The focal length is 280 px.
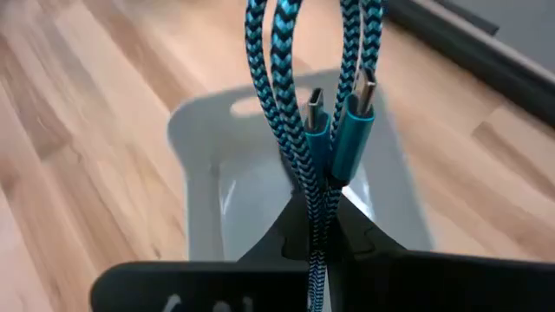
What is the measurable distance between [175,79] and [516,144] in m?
0.319

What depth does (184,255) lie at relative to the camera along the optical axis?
0.757ft

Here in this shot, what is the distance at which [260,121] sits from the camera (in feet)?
0.732

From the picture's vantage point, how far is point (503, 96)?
0.789 ft

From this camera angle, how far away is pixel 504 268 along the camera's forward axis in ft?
0.113

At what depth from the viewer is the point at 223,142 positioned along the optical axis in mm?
233

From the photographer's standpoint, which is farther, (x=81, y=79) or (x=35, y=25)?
(x=35, y=25)

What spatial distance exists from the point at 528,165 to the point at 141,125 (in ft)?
1.125

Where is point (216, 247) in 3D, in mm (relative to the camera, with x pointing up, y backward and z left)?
(-69, -214, 49)

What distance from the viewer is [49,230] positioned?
25.5cm

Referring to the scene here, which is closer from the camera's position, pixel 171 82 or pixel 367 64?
pixel 367 64

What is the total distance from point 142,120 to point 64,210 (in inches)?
4.29

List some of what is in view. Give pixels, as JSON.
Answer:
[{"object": "teal cable", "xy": [318, 147]}]

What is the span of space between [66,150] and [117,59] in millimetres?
115

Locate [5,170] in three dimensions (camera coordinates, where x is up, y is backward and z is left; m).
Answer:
(-0.014, -0.284, 0.282)

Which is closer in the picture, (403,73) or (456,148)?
(456,148)

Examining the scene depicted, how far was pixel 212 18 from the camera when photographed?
32.1 cm

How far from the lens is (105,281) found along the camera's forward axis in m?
0.033
